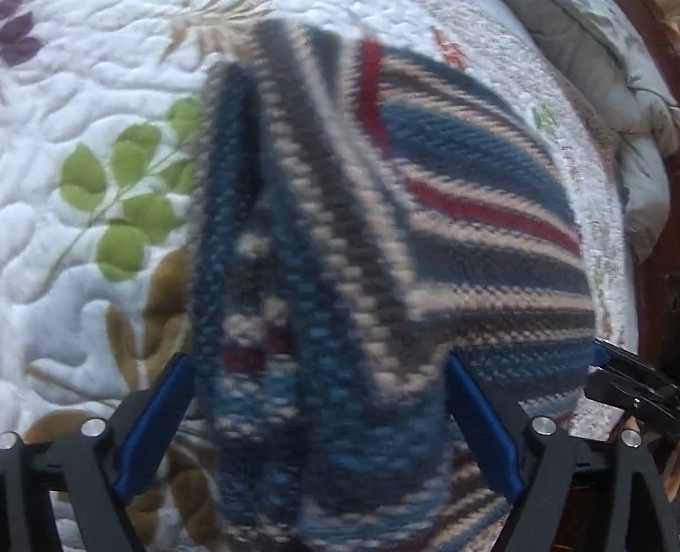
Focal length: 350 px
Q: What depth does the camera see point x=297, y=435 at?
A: Somewhere near 3.7 inches.
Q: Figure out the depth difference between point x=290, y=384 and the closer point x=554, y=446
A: About 1.3 inches further away.
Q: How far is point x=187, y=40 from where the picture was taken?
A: That's 5.3 inches.
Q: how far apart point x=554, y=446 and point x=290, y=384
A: I get 2.9 inches.
